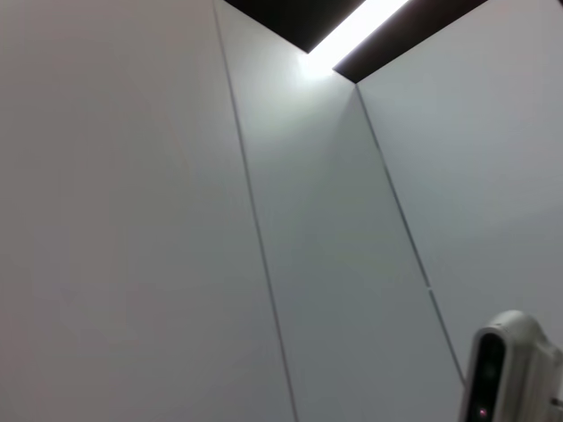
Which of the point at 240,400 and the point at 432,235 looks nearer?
the point at 240,400

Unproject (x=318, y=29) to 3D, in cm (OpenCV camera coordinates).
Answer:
(16.2, -80.5, 243.2)

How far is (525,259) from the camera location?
84.2cm

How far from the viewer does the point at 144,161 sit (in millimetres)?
554

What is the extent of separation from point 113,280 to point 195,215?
134mm

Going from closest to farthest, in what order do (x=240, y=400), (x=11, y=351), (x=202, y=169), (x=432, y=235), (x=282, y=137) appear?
(x=11, y=351) → (x=240, y=400) → (x=202, y=169) → (x=282, y=137) → (x=432, y=235)

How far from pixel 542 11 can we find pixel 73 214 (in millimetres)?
806

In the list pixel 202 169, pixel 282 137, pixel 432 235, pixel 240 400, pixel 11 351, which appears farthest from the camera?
pixel 432 235

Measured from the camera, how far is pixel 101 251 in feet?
1.547

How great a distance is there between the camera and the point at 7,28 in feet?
1.621

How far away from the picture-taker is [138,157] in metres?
0.551

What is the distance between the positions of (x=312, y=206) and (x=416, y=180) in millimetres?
318

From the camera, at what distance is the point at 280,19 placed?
2370 mm

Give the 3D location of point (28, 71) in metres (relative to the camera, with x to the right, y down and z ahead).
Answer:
(-0.227, -0.126, 0.492)

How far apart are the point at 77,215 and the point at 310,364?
1.003 feet

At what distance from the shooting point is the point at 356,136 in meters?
1.012

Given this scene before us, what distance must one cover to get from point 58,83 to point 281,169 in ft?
1.071

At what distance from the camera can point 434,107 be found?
1.011m

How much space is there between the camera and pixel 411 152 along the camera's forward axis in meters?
1.033

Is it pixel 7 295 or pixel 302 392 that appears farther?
pixel 302 392

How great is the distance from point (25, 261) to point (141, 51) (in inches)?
11.96

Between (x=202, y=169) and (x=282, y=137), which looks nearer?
(x=202, y=169)

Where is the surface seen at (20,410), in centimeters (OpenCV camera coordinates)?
(-18.0, 13.8, 37.5)
